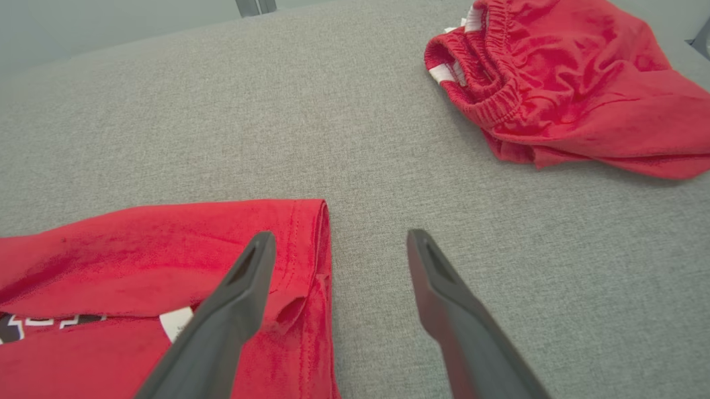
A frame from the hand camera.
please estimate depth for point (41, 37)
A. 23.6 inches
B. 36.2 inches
A
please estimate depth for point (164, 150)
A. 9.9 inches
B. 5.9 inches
A
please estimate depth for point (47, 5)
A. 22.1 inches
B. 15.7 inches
A
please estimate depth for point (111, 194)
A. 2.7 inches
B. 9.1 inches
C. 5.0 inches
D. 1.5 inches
B
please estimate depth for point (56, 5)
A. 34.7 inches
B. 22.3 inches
B
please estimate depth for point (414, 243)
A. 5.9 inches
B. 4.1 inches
B
